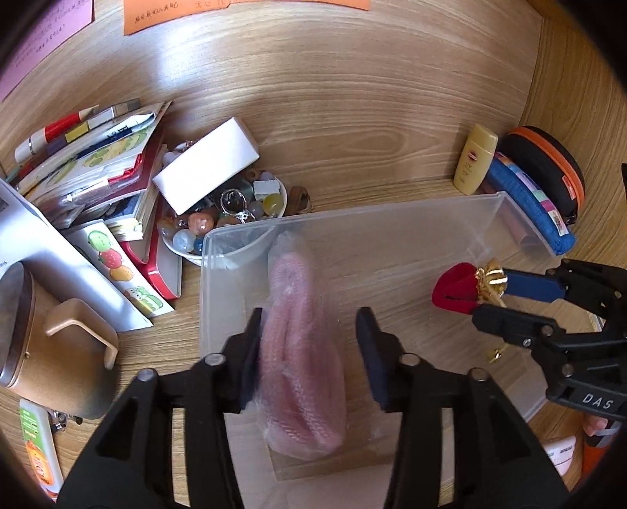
- the spot at pixel (345, 352) distance to camera (cm): 16.3
- distance camera to the spot at pixel (446, 95) (cm): 21.1
- the spot at pixel (261, 318) to the spot at pixel (263, 393) straight line (cm): 3.6
- the spot at pixel (187, 329) camera depth (cm): 17.1
- camera depth of the spot at pixel (261, 318) (cm): 10.4
- dist the spot at pixel (348, 67) to the spot at pixel (187, 329) (cm): 27.0
